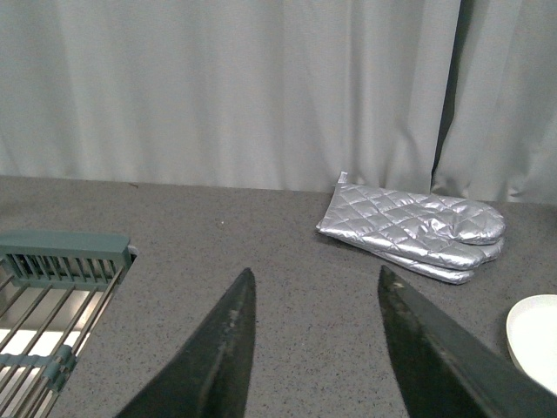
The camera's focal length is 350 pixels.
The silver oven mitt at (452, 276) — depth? Roughly 46.2 cm
